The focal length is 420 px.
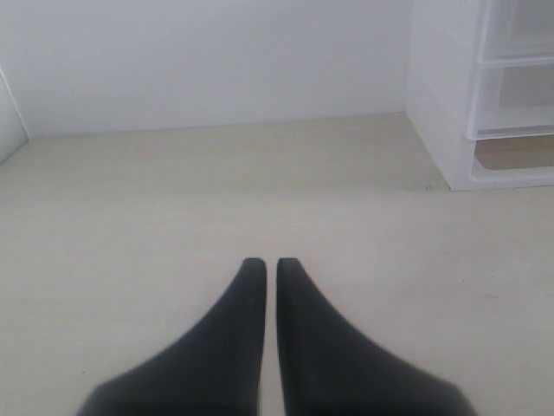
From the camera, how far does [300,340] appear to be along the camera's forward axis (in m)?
0.074

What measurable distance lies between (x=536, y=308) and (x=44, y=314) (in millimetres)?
403

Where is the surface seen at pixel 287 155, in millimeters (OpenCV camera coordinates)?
(17, -46, 584)

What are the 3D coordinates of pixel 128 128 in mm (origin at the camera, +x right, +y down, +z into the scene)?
(-241, -99, 703)

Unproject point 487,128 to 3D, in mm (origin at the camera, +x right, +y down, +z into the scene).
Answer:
(213, -60, 431)

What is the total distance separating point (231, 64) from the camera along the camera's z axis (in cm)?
63.5

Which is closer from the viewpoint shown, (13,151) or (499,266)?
(499,266)

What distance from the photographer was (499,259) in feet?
1.238

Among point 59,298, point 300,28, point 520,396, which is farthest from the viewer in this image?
point 300,28

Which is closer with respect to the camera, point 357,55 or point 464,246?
point 464,246

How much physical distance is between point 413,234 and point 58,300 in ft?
1.101

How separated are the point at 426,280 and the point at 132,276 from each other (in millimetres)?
266

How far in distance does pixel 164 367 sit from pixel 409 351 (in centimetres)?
28.5

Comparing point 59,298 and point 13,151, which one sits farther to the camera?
point 13,151

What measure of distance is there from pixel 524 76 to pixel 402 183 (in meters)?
0.161

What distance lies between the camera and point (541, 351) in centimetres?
29.8

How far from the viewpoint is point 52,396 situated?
0.999 feet

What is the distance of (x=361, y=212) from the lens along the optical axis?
455 millimetres

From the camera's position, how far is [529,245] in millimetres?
389

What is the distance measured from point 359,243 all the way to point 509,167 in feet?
0.684

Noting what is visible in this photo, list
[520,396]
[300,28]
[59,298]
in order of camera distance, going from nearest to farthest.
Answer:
[520,396] < [59,298] < [300,28]

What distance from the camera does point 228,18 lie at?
59.9cm

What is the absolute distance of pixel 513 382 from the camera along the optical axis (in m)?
0.281
